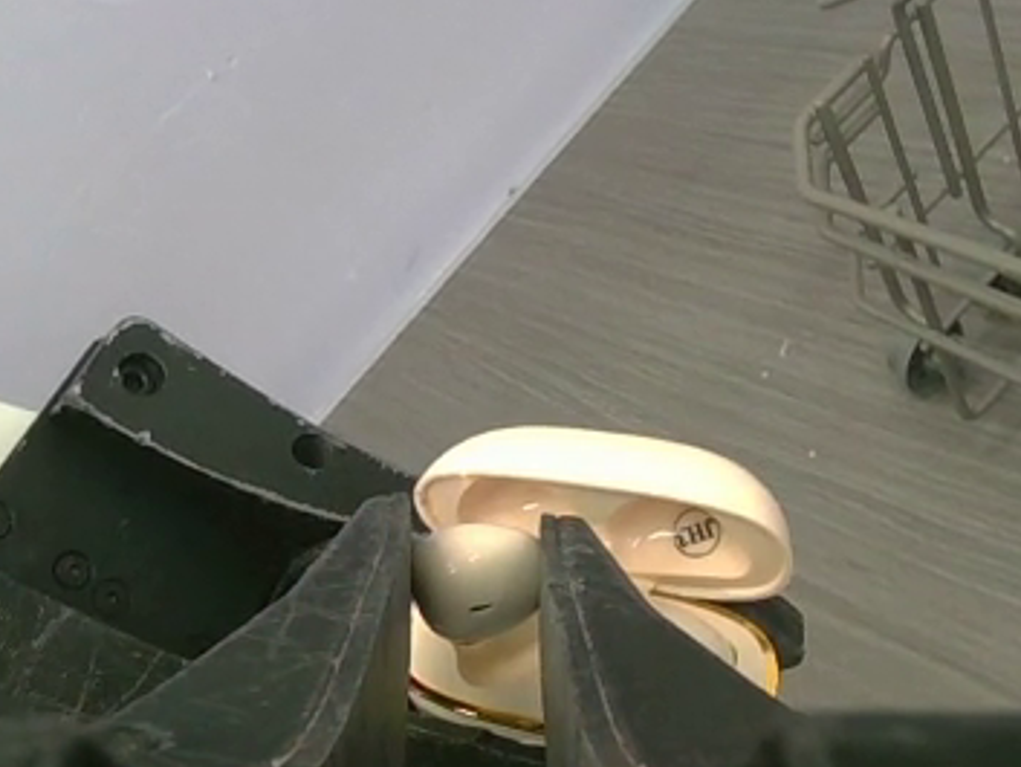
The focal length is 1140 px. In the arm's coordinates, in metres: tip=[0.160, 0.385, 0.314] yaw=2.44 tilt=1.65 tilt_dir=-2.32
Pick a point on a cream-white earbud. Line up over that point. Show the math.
Cream-white earbud: pixel (481, 574)
Where the gripper would land: (472, 546)
Gap right in the picture ≈ 0.002 m
Gap up in the picture ≈ -0.005 m
Picture right, in the arm's axes = (cos(yaw), sin(yaw)) = (cos(2.44), sin(2.44)) = (-0.764, 0.645)
Picture up, in the arm's axes = (-sin(yaw), cos(yaw)) = (-0.645, -0.764)
Move = gap right × picture right + gap up × picture up = 0.002 × (-0.764, 0.645) + (-0.005) × (-0.645, -0.764) = (0.002, 0.005) m
New position = tip + move = (0.160, 0.385) + (0.002, 0.005) = (0.162, 0.390) m
Length of the move = √(0.002² + 0.005²) = 0.005 m
Already lined up (within 0.02 m)? 0.005 < 0.02, so yes
